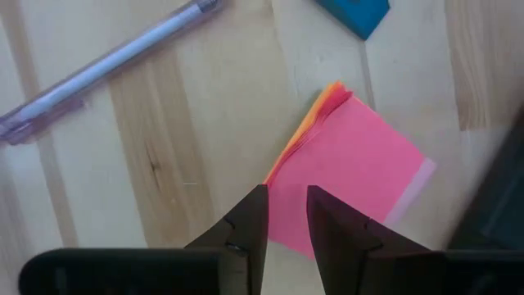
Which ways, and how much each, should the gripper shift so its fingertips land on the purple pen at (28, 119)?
13.2 centimeters left, 2.2 centimeters up, 3.7 centimeters forward
